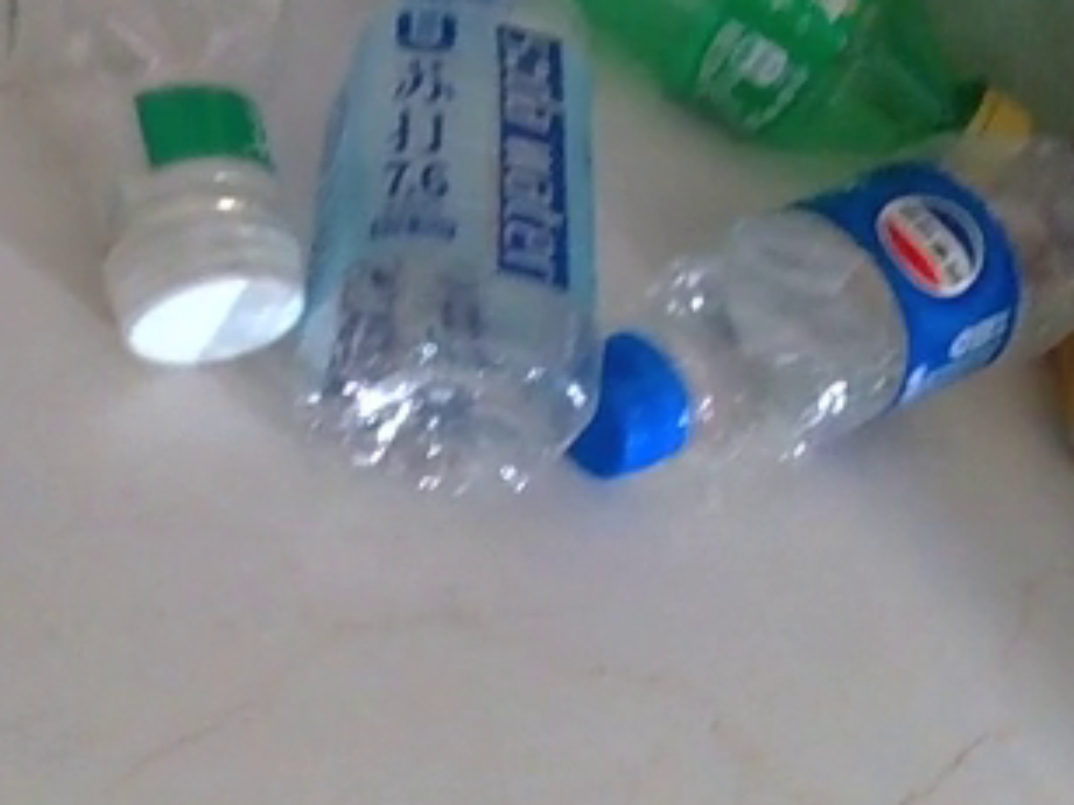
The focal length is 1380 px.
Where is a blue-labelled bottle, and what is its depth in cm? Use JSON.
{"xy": [449, 355], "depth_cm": 26.2}
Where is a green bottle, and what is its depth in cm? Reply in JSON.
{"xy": [753, 5], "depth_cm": 36.5}
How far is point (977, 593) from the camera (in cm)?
34.0
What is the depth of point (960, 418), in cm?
37.3
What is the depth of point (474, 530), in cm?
30.2
